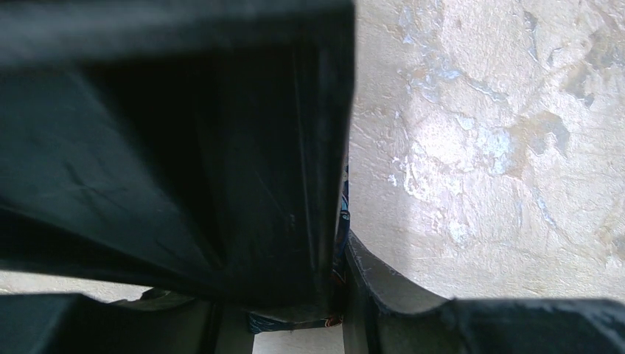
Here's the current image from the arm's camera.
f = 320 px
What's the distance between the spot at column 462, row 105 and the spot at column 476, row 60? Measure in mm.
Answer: 24
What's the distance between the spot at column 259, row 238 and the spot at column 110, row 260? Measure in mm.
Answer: 29
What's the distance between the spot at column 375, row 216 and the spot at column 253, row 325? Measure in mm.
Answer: 77
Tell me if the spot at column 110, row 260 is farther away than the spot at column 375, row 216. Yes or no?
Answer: no
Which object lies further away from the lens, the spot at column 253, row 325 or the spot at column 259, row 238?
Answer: spot at column 253, row 325
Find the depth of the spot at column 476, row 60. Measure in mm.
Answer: 162
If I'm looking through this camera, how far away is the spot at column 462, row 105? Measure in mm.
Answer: 160
